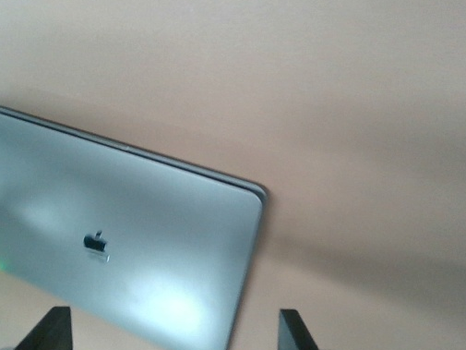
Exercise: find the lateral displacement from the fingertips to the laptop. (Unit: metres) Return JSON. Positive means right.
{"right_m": -0.045}
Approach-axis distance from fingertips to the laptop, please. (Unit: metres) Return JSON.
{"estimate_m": 0.175}
